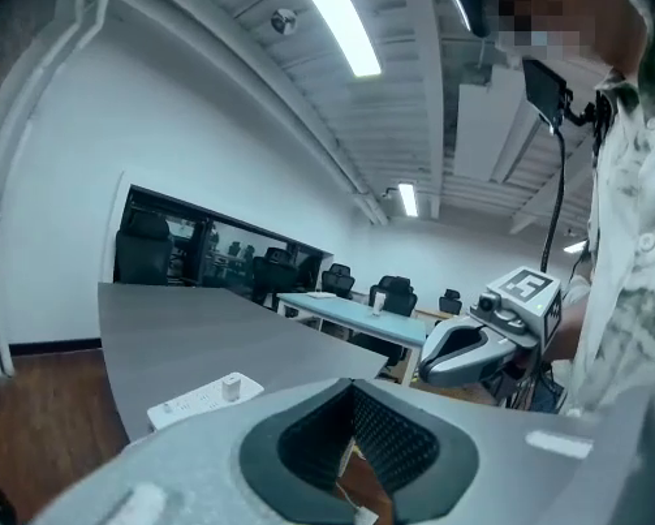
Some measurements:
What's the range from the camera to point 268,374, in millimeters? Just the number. 429
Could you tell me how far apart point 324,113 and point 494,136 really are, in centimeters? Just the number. 160.3
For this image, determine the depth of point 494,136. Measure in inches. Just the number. 45.2
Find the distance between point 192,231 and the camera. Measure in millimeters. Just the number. 1700
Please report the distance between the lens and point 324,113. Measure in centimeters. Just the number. 184.8
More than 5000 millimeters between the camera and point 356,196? No.
